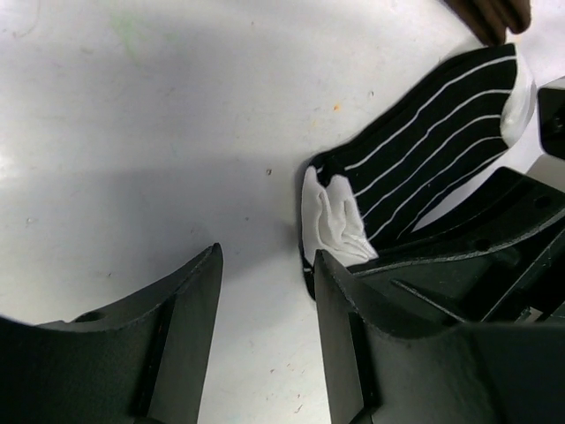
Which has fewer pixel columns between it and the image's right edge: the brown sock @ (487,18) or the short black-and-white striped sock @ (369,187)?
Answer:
the brown sock
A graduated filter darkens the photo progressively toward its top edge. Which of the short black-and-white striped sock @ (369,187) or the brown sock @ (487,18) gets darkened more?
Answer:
the brown sock
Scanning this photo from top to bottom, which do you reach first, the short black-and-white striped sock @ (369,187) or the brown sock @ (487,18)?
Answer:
the brown sock
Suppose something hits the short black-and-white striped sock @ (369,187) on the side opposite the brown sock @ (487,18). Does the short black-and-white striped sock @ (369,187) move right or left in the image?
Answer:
right
